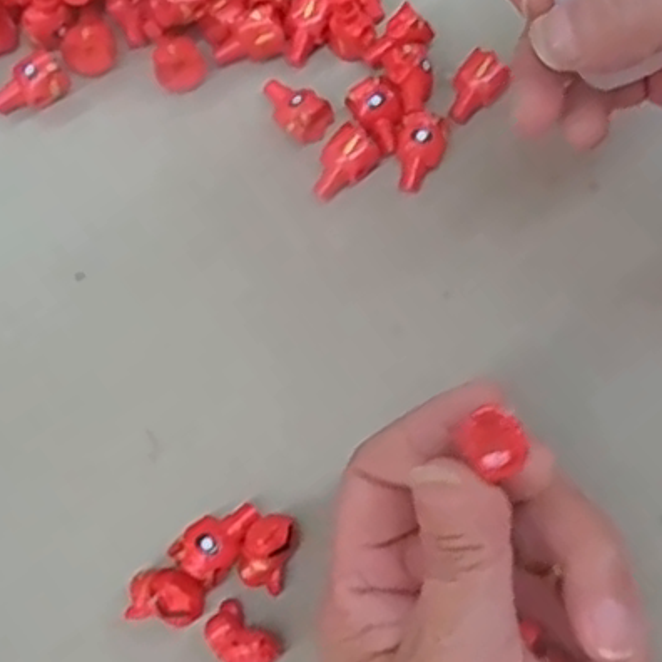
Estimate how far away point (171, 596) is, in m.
0.25
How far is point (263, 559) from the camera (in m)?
0.26
